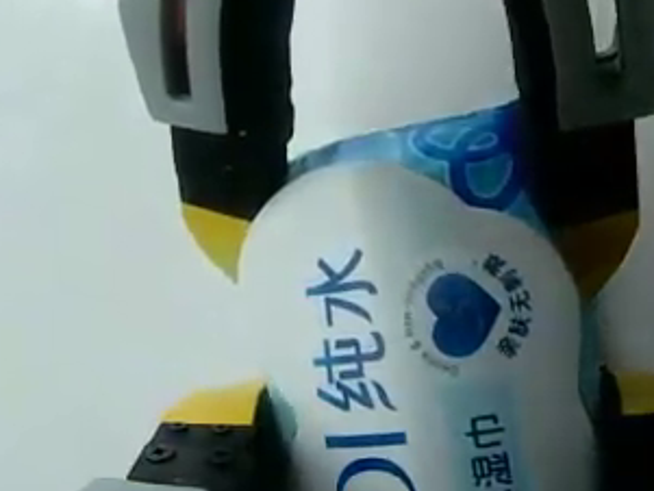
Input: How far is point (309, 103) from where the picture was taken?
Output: ~198 mm.
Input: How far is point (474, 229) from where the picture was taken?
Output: ~90 mm.
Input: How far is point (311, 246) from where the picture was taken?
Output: ~100 mm.
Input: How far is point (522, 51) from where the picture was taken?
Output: ~68 mm.
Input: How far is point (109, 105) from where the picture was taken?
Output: ~239 mm.
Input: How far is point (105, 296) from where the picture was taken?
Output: ~204 mm.
